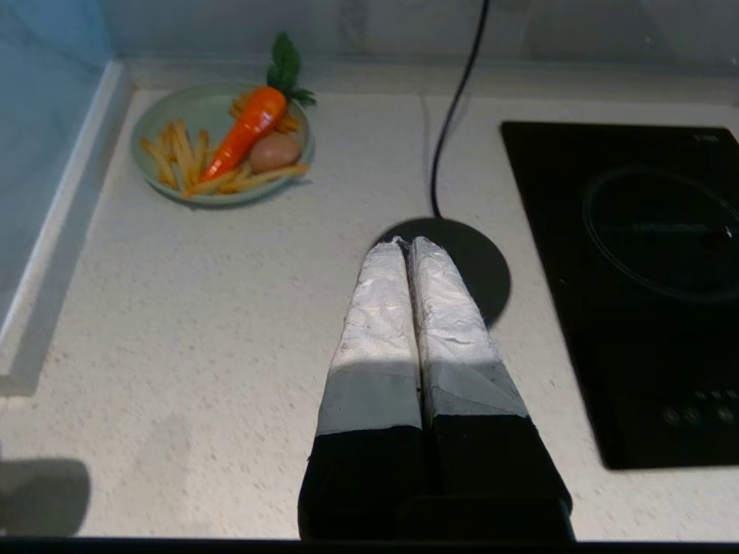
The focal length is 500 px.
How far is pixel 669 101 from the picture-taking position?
696mm

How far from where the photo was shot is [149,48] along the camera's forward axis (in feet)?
2.035

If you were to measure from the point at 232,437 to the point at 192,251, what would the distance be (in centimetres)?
19.7

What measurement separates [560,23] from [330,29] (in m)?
0.286

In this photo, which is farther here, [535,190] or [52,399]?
[535,190]

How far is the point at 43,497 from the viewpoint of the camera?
0.357 metres

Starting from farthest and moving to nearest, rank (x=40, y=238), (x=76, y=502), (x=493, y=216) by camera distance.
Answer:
1. (x=493, y=216)
2. (x=40, y=238)
3. (x=76, y=502)

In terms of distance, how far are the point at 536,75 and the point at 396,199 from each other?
0.286 metres

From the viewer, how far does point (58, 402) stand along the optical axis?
1.308ft

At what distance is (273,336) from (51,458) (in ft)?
0.638

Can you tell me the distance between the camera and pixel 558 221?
554 mm

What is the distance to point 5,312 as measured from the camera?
39.1 cm

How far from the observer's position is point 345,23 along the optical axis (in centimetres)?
61.1

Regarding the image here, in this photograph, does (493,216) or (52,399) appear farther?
(493,216)

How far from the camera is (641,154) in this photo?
631mm

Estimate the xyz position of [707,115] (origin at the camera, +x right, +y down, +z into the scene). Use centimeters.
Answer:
(46.5, -22.2, 69.2)

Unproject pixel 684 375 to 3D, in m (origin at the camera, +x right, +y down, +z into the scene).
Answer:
(0.286, 0.090, 0.453)

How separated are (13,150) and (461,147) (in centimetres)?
46.3

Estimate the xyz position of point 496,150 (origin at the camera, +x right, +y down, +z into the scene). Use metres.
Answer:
(0.157, -0.156, 0.621)

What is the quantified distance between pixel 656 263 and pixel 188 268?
0.480 m

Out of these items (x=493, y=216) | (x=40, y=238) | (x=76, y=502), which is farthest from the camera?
(x=493, y=216)

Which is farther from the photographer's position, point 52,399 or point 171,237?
point 171,237

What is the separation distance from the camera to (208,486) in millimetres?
372
